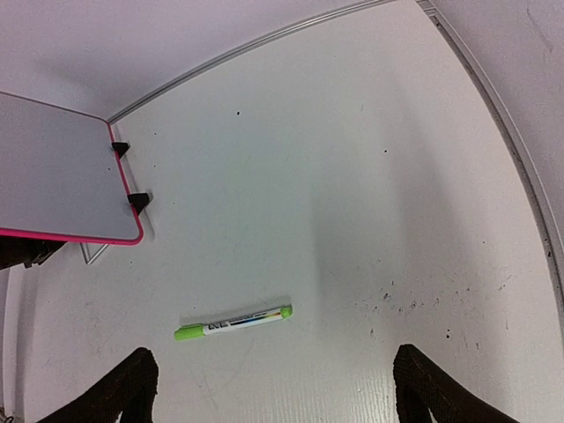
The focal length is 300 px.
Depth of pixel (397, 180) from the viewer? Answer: 27.8 centimeters
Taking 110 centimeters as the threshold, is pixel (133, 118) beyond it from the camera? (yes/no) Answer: no
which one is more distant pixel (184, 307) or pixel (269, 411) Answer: pixel (184, 307)
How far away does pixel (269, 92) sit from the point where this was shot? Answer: 39.5 centimeters
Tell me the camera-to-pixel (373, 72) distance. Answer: 33.4 centimeters
